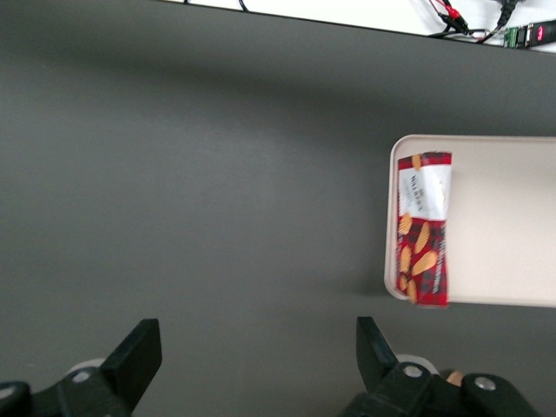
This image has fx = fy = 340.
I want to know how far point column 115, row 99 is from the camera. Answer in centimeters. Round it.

It's roughly 58 cm from the lens.

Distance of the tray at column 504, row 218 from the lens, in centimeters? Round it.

Somewhere near 54 cm.

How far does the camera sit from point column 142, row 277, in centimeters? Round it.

59 cm, roughly.

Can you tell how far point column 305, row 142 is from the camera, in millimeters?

Point column 305, row 142 sits about 561 mm away.

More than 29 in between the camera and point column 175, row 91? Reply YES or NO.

NO

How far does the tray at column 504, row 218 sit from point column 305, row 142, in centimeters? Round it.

Estimated: 35 cm.

